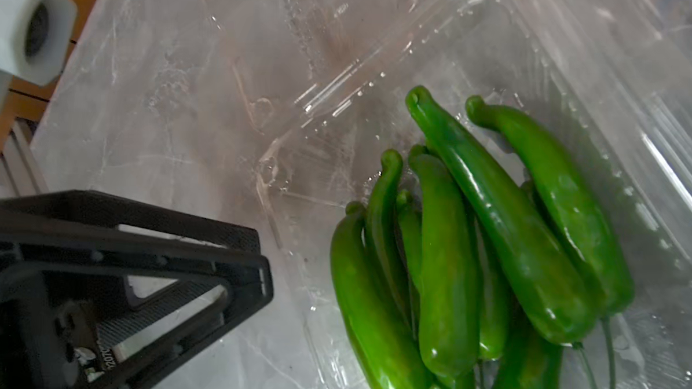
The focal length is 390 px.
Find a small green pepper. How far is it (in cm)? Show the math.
Position in the image: (388, 355)
Opposite edges: (344, 321), (392, 302)
Apparent size = sqrt((392 - 344)^2 + (321 - 302)^2) = 52 px
Actual size ≈ 2.0 cm
Depth = focal length * actual size / apparent size = 390 * 2.0 / 52 = 15.0 cm
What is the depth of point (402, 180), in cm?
20.1
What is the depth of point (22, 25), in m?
0.121
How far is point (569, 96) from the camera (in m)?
0.173
